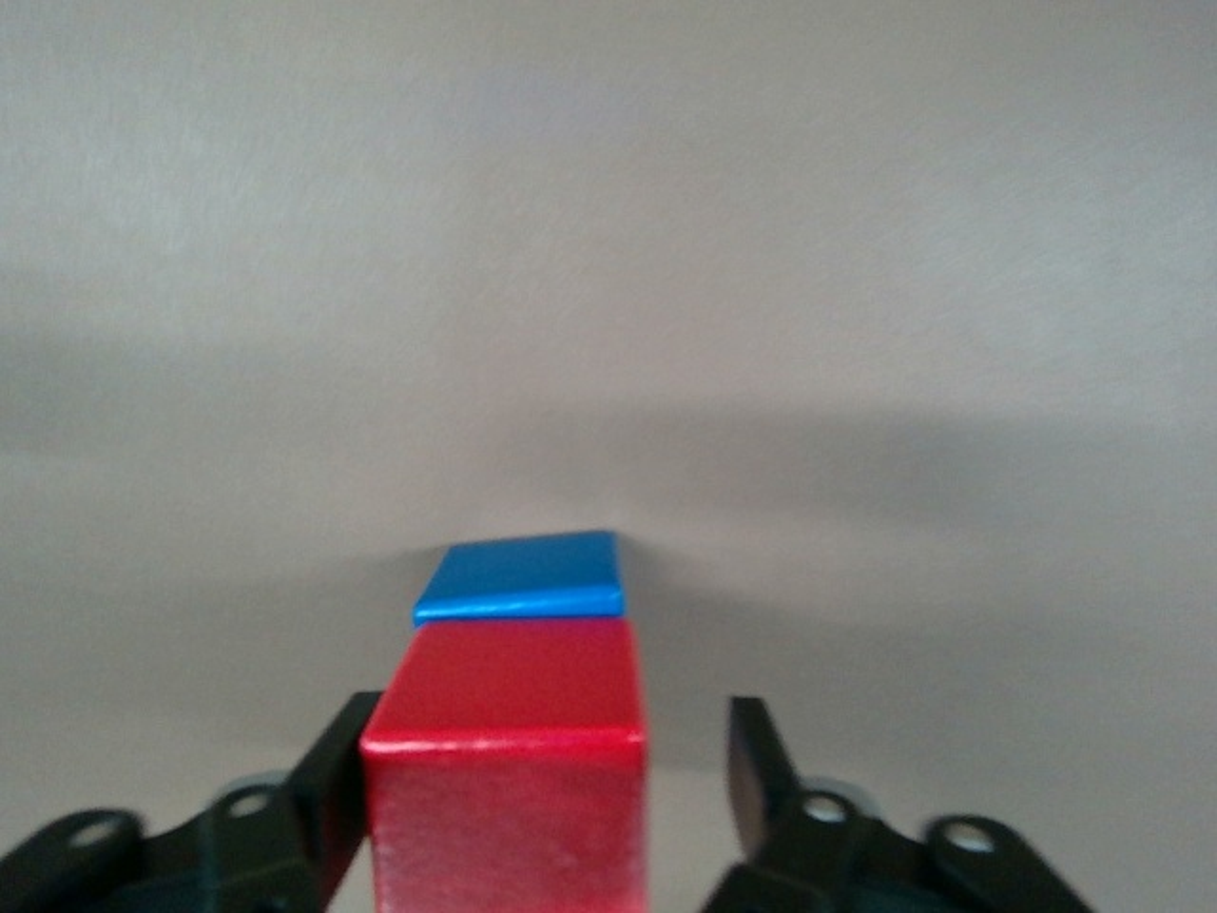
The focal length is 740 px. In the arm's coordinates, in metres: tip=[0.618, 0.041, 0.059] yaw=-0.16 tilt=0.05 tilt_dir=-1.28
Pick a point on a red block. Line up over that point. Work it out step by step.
Red block: at (504, 761)
Spot straight below the gripper: (565, 727)
Error right in the picture ≈ -0.009 m
Error up in the picture ≈ 0.015 m (measured in the arm's xy plane; from this camera angle, the point appears below the landing spot)
Picture right, in the arm's axes = (cos(yaw), sin(yaw)) = (cos(-0.16), sin(-0.16)) = (0.987, -0.159)
Picture up, in the arm's axes = (-sin(yaw), cos(yaw)) = (0.159, 0.987)
Move = error right × picture right + error up × picture up = -0.009 × (0.987, -0.159) + 0.015 × (0.159, 0.987) = (-0.006, 0.016) m
Target = tip + move = (0.618, 0.041) + (-0.006, 0.016) = (0.612, 0.057) m
Length of the move = √((-0.006)² + 0.016²) = 0.017 m
Lined up before moving (within 0.02 m)? 0.017 < 0.02, so yes
